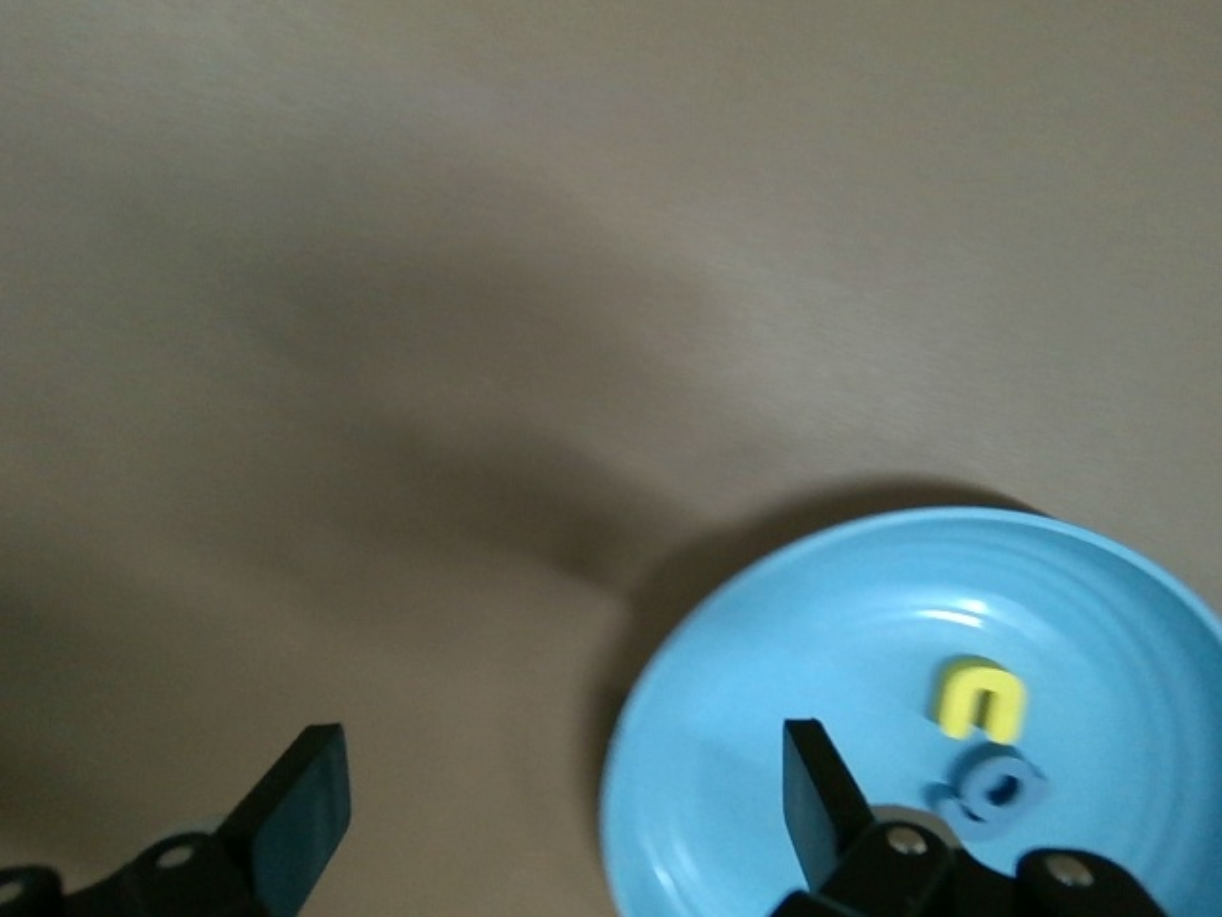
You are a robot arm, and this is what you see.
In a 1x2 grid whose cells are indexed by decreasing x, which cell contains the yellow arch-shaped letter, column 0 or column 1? column 0
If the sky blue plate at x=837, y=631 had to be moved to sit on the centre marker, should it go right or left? left
